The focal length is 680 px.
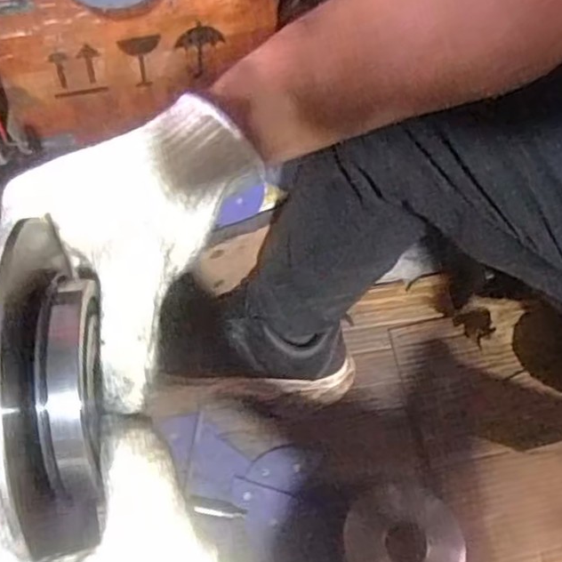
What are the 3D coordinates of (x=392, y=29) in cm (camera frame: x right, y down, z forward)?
(5.2, -11.8, 32.5)

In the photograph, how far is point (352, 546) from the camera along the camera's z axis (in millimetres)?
744

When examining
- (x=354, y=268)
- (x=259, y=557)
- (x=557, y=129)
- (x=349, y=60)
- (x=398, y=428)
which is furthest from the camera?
(x=398, y=428)

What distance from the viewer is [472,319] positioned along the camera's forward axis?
33.92 inches

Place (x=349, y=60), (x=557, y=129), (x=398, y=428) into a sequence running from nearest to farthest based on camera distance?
(x=349, y=60) < (x=557, y=129) < (x=398, y=428)

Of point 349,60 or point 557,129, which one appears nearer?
point 349,60

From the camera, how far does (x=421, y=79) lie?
344mm

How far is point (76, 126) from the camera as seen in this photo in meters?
0.735

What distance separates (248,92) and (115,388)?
0.483ft

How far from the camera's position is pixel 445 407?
0.829m

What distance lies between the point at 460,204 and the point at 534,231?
4.8 cm

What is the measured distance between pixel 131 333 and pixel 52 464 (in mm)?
60

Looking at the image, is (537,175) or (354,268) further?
(354,268)

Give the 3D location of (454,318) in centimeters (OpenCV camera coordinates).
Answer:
(21.6, 4.7, 86.2)

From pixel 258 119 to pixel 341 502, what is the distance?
55.7cm

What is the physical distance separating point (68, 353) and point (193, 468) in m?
0.554

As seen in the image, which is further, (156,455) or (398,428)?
(398,428)

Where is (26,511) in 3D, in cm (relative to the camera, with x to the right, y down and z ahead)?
(-8.7, 7.9, 22.9)

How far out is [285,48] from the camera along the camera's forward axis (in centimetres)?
32.4

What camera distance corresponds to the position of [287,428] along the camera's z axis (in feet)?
2.660

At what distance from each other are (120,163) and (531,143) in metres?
0.234

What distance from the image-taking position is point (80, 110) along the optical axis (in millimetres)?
723

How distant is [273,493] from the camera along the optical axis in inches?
30.06
